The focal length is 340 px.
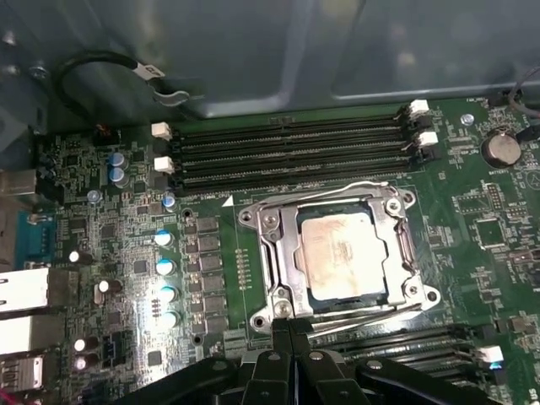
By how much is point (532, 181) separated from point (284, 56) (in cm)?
17.0

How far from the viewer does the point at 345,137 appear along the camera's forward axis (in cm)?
19.9

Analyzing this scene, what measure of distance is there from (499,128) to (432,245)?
8.6 centimetres

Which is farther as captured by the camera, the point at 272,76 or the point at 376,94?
the point at 376,94

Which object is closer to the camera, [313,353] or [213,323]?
[313,353]

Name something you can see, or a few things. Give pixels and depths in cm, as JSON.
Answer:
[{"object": "cpu cover", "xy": [287, 253], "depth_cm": 17.6}, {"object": "coin battery", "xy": [499, 149], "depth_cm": 20.0}]

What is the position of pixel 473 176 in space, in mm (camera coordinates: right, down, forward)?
(125, -18, 201)

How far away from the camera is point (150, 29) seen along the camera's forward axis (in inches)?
5.42

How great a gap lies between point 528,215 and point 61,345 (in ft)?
0.87

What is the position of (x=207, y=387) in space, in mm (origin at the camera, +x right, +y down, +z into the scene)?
(-18, 54, 98)

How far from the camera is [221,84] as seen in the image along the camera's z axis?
0.18 metres

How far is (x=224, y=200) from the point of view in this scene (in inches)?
7.40

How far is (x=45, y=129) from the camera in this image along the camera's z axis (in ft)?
0.51

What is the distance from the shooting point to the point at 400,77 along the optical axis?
0.622 feet

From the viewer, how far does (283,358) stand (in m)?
0.11

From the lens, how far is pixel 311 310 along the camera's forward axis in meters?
0.17

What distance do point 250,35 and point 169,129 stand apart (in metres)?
0.07

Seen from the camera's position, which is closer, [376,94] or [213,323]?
[213,323]
